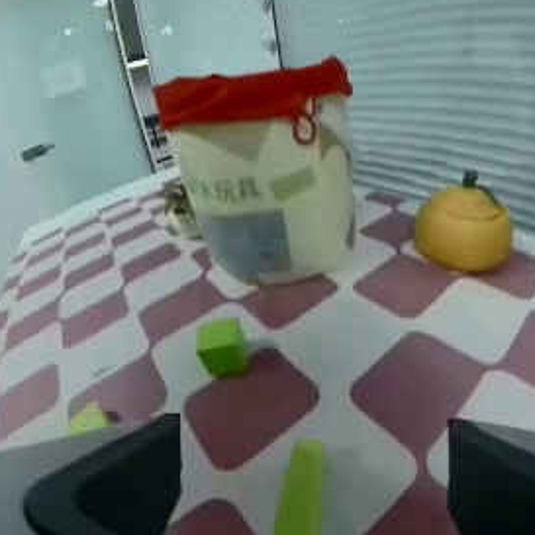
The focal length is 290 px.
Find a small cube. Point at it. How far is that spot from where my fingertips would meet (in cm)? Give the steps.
Where the fingertips would meet: at (289, 416), depth: about 10.7 cm
Small cube: at (220, 347), depth: about 19.9 cm
Ahead = object depth - fingertip depth = 19.9 - 10.7 = 9.2 cm
Right of the fingertips: about -5.4 cm
Down from the fingertips: about -0.4 cm
Distance = sqrt(ahead^2 + right^2 + down^2) = sqrt(9.2^2 + (-5.4)^2 + (-0.4)^2) = 10.7 cm
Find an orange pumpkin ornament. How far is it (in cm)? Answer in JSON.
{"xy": [469, 228], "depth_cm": 24.7}
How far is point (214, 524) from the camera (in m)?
0.129
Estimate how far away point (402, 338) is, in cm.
22.3
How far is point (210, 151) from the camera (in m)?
0.221
